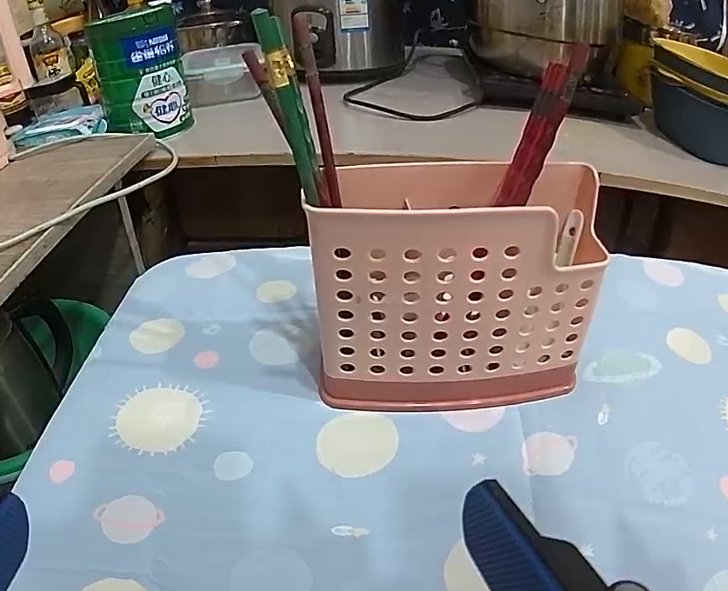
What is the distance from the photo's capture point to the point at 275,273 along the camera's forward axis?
0.484 m

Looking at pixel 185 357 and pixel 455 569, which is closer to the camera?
pixel 455 569

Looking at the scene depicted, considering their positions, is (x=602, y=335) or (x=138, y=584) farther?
(x=602, y=335)

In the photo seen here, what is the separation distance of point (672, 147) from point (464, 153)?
38.1cm

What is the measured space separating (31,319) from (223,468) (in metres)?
0.445

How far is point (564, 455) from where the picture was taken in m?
0.315

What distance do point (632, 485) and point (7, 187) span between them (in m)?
0.685

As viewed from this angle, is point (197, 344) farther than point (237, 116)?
No

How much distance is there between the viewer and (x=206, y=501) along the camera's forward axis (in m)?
0.290

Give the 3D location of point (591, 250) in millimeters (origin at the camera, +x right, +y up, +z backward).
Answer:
(152, 31, -333)

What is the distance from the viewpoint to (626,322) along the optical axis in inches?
16.62

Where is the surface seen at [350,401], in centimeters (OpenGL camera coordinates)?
(-0.8, -7.0, -35.4)

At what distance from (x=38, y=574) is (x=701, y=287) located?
0.608m

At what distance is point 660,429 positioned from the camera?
328 mm

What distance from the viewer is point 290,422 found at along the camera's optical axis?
343 millimetres

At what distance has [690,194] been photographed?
59.8cm

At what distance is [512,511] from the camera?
9.9cm

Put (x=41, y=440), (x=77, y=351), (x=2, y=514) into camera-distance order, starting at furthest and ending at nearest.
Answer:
(x=77, y=351) > (x=41, y=440) > (x=2, y=514)

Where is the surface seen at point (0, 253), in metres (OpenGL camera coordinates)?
(-0.323, 0.044, -0.400)

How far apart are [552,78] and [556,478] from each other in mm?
239

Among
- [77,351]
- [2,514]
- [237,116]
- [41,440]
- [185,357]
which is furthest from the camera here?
[237,116]

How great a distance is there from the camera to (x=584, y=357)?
388 mm

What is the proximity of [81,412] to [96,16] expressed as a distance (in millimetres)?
933
